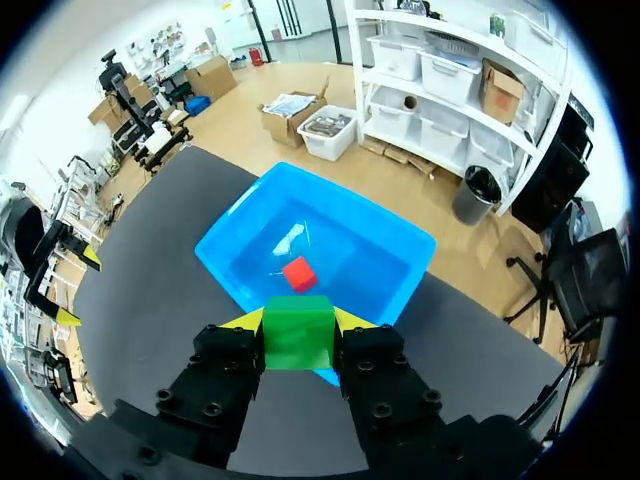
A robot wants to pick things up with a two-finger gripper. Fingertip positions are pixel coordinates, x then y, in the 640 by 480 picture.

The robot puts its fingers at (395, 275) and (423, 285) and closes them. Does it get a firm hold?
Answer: Yes

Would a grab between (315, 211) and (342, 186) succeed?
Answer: Yes

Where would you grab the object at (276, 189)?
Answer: [[252, 323], [271, 301]]

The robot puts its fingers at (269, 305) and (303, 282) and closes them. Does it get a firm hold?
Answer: No

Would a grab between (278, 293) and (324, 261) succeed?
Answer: Yes

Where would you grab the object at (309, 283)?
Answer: [[285, 289], [319, 267]]

